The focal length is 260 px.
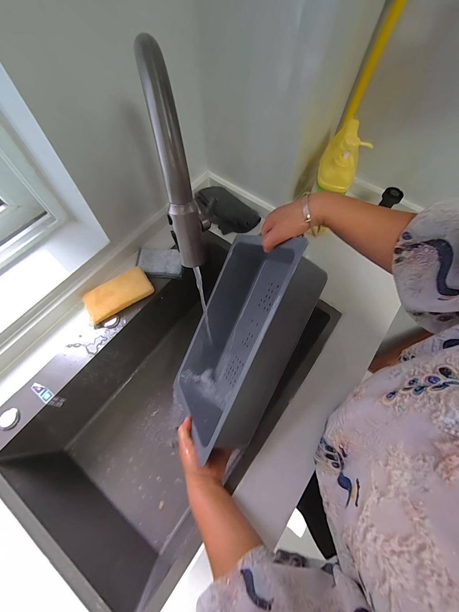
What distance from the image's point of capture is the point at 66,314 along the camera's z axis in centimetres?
58.9

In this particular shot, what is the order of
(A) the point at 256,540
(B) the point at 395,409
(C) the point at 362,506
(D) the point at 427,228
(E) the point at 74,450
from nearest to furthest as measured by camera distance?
1. (C) the point at 362,506
2. (B) the point at 395,409
3. (D) the point at 427,228
4. (A) the point at 256,540
5. (E) the point at 74,450

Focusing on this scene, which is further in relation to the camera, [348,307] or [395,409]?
[348,307]

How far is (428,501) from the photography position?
0.609ft

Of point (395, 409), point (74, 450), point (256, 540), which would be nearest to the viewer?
point (395, 409)

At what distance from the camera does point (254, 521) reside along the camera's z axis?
1.419 feet

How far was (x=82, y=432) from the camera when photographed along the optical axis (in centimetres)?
66.0

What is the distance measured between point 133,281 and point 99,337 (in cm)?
14.5

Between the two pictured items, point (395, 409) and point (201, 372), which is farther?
point (201, 372)

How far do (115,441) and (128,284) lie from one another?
42.2 cm

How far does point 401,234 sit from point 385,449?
254 millimetres

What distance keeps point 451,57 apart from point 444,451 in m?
0.664

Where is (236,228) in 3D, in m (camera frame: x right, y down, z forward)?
(0.020, -0.210, 0.691)

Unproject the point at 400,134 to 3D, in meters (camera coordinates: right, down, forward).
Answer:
(0.410, -0.411, 0.614)

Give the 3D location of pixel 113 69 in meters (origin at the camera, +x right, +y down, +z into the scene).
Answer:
(-0.185, -0.376, 0.407)

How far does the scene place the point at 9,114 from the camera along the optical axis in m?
0.415

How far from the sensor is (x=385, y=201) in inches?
25.12

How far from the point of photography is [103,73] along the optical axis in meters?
0.411

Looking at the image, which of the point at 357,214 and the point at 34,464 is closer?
the point at 357,214

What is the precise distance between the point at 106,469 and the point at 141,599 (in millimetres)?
263

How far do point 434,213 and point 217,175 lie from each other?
56.2 centimetres

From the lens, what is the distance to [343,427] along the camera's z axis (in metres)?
0.316

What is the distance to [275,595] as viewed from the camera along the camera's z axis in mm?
275
